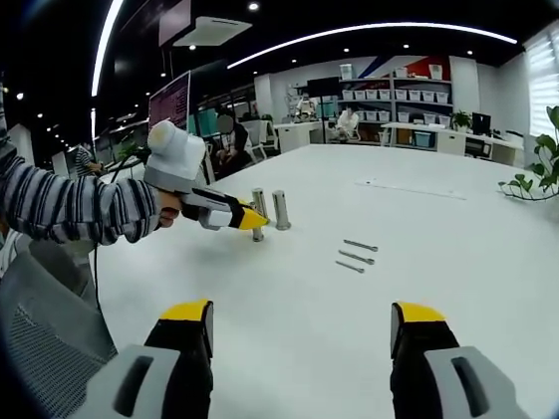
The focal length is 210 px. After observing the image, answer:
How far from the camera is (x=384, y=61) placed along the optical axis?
3.846 meters

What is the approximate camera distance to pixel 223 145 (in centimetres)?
245.5

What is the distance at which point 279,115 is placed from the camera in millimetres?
5989

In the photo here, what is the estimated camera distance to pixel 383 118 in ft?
14.077

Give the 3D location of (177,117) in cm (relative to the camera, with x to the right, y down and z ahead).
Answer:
(-37.5, -33.4, 65.7)

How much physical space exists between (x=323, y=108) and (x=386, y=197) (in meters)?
3.632

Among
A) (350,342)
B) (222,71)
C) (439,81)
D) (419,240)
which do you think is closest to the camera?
(350,342)

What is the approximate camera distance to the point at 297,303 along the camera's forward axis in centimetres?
20.8

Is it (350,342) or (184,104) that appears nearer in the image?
(350,342)

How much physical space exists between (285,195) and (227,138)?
7.212 ft

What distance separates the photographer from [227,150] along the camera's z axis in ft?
7.930

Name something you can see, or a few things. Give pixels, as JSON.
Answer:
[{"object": "striped sleeve", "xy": [69, 208]}]

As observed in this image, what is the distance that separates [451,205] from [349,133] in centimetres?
399.8

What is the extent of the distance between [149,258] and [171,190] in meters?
0.184

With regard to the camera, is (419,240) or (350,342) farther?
(419,240)

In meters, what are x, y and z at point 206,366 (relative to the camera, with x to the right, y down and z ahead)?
(-0.046, 0.096, 0.098)

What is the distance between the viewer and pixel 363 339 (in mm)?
152

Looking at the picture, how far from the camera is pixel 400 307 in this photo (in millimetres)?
118
